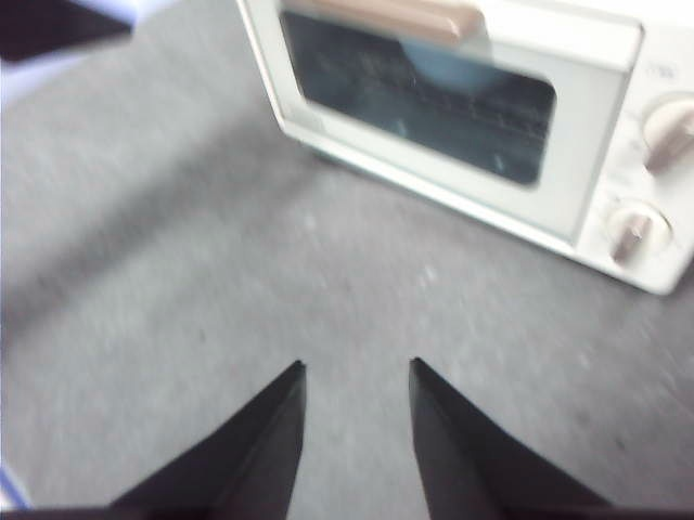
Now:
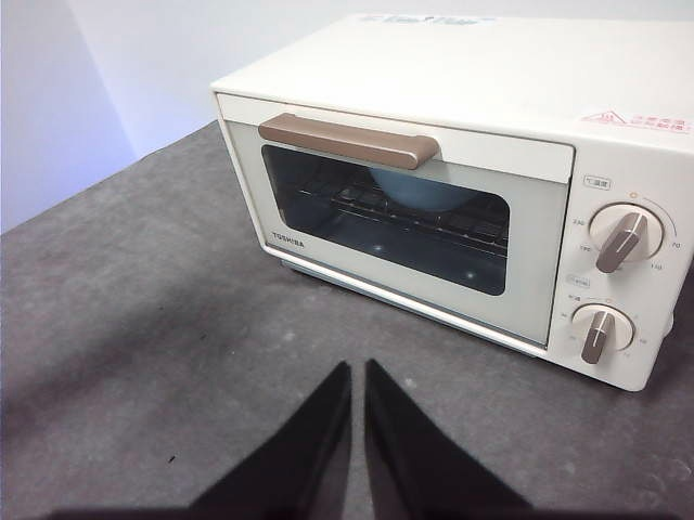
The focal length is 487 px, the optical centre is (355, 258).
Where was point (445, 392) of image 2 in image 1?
[464, 284]
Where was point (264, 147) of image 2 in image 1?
[281, 15]
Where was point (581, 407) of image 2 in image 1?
[601, 304]
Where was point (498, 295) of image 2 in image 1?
[530, 188]
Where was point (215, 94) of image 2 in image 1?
out of view
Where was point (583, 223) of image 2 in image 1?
[638, 118]
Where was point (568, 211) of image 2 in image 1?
[624, 104]
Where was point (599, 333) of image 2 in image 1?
[635, 237]
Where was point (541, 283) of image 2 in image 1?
[580, 180]
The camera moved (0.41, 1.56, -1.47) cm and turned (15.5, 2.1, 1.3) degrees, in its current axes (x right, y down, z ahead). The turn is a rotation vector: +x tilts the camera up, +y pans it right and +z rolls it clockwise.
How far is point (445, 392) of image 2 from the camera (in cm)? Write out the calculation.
Match in image 1: (464, 284)
Lens distortion: small
Without the rotation = (464, 284) rotated by (-15.5, -2.1, -1.3) degrees = (453, 418)
Parallax in y = 418 - 392 = 26 px
Pixels from centre = 418 - 258 = 160 px
Depth = (focal length * move down - pixels from centre * move ahead) / parallax = (487 * 1.56 - 160 * (-1.47)) / 26 = (759.72 - (-235.2)) / 26 = 994.92 / 26 = 38.3 cm
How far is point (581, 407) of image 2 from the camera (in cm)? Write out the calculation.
Match in image 1: (601, 304)
Lens distortion: small
Without the rotation = (601, 304) rotated by (-15.5, -2.1, -1.3) degrees = (596, 436)
Parallax in y = 436 - 407 = 29 px
Pixels from centre = 436 - 258 = 178 px
Depth = (focal length * move down - pixels from centre * move ahead) / parallax = (487 * 1.56 - 178 * (-1.47)) / 29 = (759.72 - (-261.66)) / 29 = 1021.38 / 29 = 35.2 cm
